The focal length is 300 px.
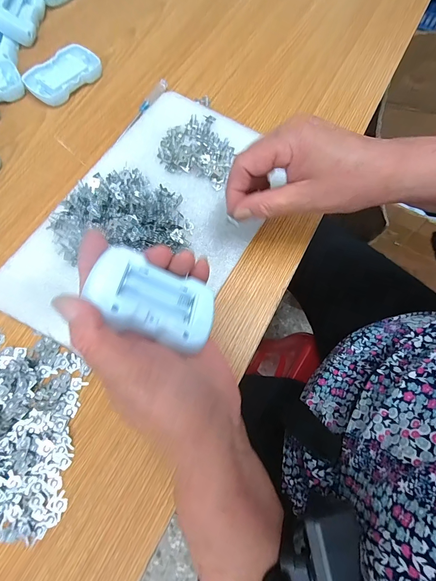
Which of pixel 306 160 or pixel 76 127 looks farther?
pixel 76 127

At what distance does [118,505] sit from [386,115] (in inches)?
51.32

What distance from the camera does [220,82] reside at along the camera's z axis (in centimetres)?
38.5

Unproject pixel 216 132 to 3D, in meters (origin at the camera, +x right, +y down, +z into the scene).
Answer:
(-0.002, -0.179, 0.339)

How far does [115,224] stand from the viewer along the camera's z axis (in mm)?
274

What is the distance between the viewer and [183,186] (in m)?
0.315

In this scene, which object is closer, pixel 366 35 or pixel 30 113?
pixel 30 113

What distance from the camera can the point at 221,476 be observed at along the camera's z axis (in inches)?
6.66

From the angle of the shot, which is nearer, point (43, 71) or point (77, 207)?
point (77, 207)

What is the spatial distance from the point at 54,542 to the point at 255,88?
1.645 feet

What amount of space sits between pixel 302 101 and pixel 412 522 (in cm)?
43.2

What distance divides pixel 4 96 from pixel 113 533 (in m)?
0.466

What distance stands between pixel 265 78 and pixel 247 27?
0.325 feet

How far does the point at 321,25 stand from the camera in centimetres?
42.4

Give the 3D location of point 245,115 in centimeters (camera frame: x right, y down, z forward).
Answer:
(3.4, -21.6, 36.8)

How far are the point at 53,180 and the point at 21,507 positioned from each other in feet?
0.991

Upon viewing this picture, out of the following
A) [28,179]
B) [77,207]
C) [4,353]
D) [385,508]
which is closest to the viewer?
[385,508]

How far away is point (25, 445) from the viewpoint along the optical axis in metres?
0.236

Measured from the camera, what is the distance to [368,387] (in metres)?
0.275

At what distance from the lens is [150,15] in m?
0.421

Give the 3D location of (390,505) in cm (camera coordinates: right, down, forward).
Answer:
(11.3, 14.1, 19.6)

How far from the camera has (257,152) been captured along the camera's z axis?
0.734 ft

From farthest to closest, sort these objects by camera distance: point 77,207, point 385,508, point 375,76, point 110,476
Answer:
point 375,76, point 77,207, point 110,476, point 385,508
